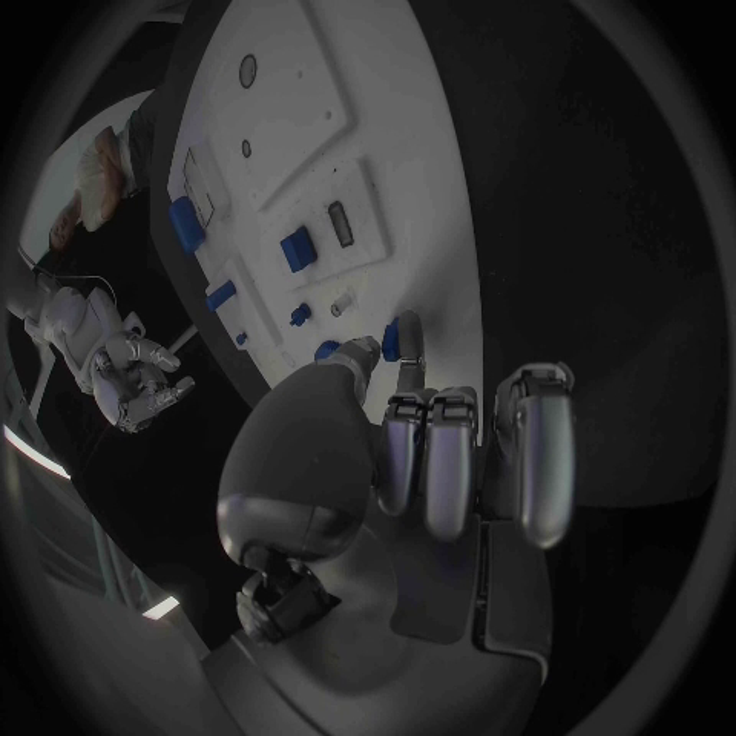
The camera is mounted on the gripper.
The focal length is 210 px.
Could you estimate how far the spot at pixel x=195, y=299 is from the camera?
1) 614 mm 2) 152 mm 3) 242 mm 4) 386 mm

4) 386 mm

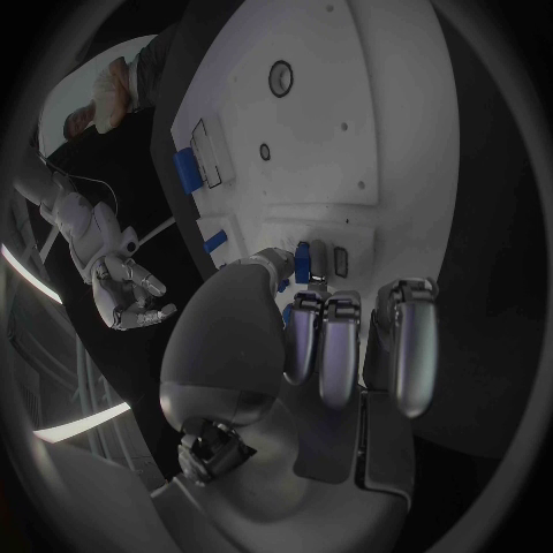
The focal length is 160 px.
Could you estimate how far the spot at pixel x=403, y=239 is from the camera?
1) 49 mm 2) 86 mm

2) 86 mm

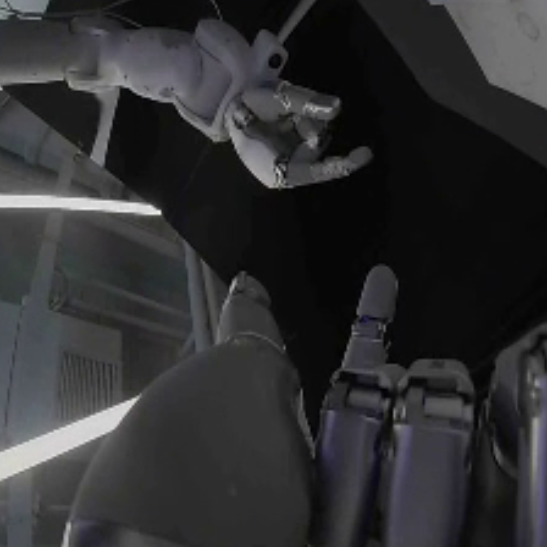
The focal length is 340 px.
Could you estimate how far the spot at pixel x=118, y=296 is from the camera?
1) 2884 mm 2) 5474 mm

1) 2884 mm

